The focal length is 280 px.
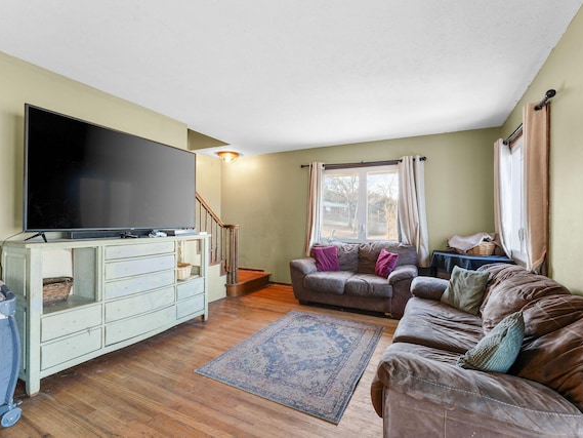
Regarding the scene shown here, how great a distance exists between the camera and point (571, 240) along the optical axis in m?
1.80

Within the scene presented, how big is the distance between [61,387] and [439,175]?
4792mm

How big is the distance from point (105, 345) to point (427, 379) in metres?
2.49

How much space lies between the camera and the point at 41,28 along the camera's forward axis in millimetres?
1890

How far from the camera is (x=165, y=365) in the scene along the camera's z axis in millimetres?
2340

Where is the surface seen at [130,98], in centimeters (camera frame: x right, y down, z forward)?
(-174, -129, 299)

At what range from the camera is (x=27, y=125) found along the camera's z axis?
2073mm

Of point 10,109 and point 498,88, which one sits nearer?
point 10,109

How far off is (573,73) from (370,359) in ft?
8.41

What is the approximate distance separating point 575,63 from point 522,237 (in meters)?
1.67

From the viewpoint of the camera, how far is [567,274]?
1.87 metres

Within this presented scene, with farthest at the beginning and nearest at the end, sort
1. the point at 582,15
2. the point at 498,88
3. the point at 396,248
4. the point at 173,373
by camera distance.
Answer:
the point at 396,248, the point at 498,88, the point at 173,373, the point at 582,15

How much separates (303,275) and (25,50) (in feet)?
11.7

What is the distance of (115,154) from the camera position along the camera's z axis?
2.63 m

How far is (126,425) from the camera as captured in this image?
166cm

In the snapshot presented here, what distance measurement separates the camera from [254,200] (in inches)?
218

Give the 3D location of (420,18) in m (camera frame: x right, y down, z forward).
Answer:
(0.83, -1.28, 1.76)

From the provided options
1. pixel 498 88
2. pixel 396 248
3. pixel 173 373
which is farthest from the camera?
pixel 396 248

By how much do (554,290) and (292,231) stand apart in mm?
3826

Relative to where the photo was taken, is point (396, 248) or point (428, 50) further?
point (396, 248)

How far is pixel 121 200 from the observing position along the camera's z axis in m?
2.69

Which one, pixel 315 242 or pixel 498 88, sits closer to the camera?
pixel 498 88

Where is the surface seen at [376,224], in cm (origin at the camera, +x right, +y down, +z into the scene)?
(140, 8, 453)
